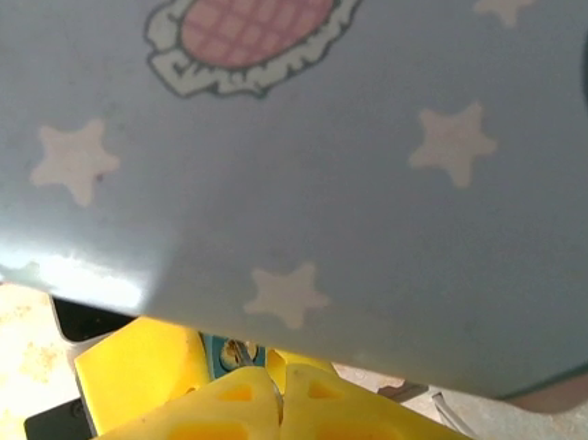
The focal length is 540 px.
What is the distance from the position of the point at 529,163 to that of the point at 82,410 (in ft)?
0.531

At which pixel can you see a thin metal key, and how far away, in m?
[279, 409], 0.075 m

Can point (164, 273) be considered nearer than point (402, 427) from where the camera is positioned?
Yes

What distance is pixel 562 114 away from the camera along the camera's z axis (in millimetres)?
48

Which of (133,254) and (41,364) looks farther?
(41,364)

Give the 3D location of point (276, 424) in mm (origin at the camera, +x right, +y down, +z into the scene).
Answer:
(-2, 27, 71)

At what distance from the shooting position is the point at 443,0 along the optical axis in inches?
1.85

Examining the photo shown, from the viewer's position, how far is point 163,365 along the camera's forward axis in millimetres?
111

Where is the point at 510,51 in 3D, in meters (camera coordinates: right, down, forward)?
(0.020, -0.015, 0.048)

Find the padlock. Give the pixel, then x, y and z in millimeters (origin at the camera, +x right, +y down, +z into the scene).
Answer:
[216,354], at (-16, 27, 109)

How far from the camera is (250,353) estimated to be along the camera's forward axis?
11.1cm

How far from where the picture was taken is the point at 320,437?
0.069 meters

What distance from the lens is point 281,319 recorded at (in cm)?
5.4

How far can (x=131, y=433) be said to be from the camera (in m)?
0.069

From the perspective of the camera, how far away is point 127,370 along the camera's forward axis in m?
0.115

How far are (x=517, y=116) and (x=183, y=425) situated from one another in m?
0.056

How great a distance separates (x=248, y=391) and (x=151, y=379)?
0.038 metres

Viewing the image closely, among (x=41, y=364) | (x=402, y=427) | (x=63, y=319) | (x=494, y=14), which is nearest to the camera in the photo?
(x=494, y=14)
